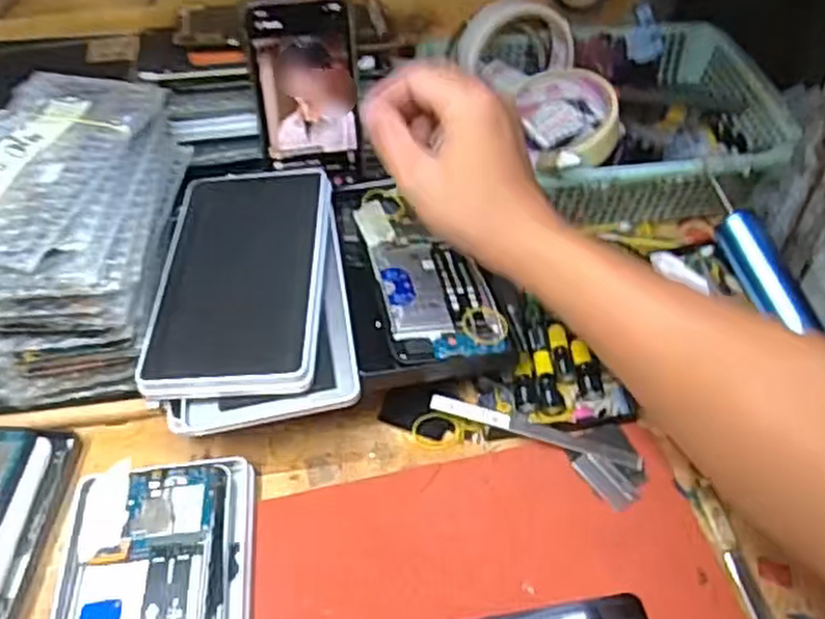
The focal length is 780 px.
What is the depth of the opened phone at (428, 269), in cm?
52.7
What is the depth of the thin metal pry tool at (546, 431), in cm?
47.7
